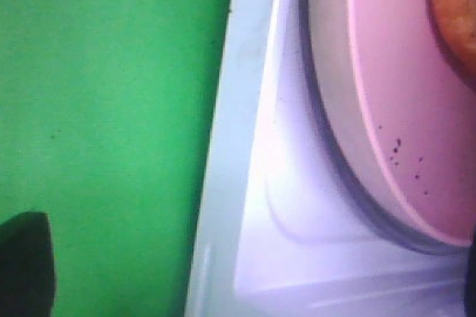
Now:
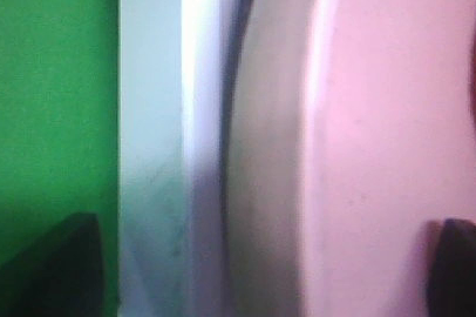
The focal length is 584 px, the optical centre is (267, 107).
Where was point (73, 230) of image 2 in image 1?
on the gripper
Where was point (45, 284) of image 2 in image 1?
on the gripper
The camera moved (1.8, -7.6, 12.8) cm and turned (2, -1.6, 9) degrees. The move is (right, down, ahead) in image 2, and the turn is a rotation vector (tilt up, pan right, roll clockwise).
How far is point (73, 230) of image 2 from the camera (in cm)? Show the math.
Same point in image 1: it moves with the camera, so can't triangulate
Depth by eye ≈ 10.6 cm
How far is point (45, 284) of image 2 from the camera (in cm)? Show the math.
Same point in image 1: it moves with the camera, so can't triangulate
Depth by eye ≈ 8.7 cm
